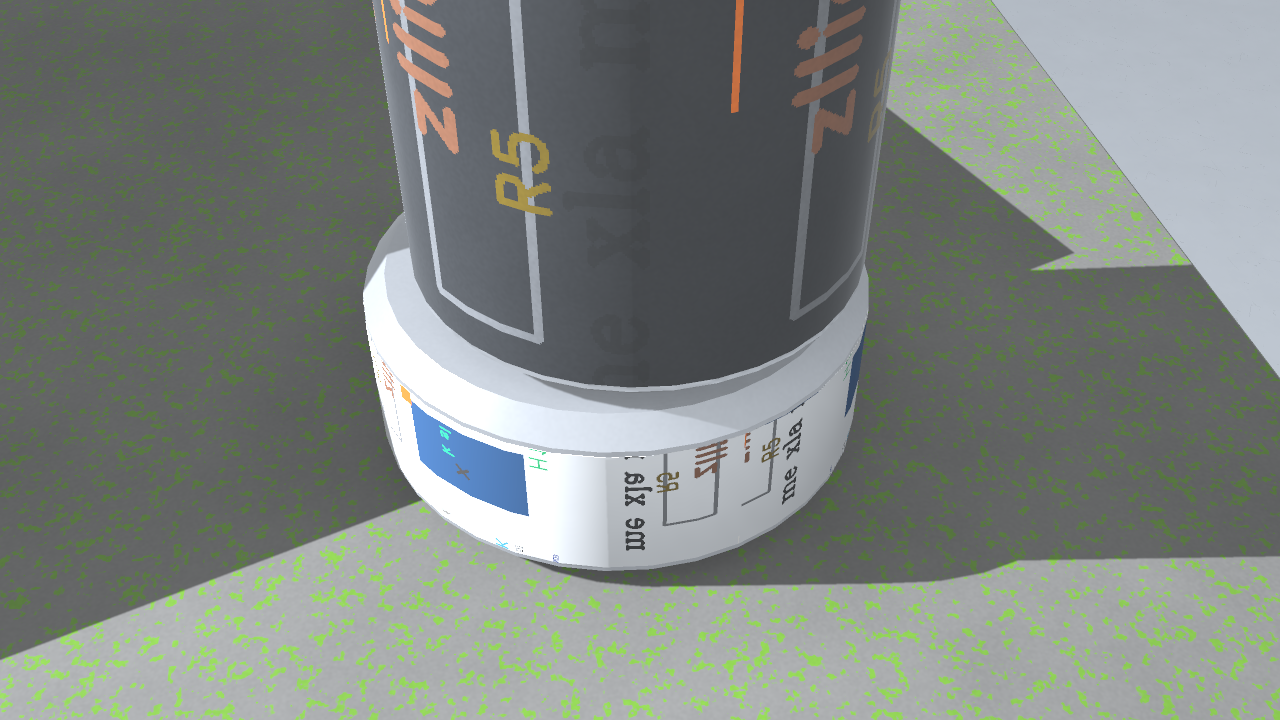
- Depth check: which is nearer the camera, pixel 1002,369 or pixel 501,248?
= pixel 501,248
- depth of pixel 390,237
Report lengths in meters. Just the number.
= 0.227
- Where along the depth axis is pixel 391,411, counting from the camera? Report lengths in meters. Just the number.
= 0.217
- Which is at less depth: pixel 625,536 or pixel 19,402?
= pixel 625,536
